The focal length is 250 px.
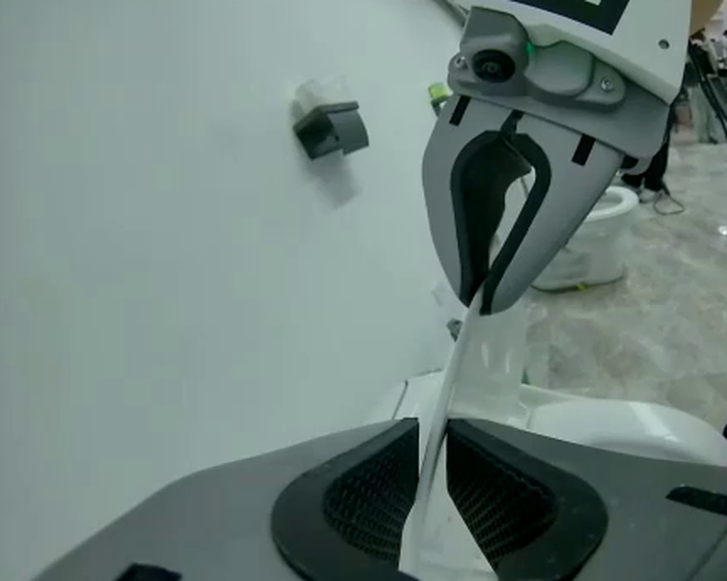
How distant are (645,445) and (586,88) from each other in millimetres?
512

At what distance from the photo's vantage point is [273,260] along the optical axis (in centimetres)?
56.1

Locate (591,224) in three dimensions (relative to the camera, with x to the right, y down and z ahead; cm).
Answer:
(99.8, -31.0, 83.0)

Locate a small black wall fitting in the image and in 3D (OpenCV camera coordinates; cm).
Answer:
(330, 128), at (-9.8, -40.5, 59.6)

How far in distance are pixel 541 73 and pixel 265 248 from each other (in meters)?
0.555

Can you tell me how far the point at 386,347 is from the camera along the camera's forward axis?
2.567 ft

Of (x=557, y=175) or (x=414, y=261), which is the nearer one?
(x=557, y=175)

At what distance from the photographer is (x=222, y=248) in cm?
48.4

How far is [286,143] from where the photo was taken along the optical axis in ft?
1.984

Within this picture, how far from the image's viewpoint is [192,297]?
43.4 centimetres

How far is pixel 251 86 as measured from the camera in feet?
1.738

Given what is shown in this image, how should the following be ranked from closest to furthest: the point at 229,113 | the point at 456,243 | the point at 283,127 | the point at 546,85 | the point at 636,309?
the point at 546,85, the point at 456,243, the point at 229,113, the point at 283,127, the point at 636,309

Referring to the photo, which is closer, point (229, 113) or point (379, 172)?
point (229, 113)

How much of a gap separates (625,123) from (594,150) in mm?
17

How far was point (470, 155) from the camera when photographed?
111 mm

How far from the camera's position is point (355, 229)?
0.756 m

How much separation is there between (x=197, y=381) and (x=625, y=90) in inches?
23.12

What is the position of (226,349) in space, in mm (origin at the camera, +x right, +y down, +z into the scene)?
(-260, 107, 465)
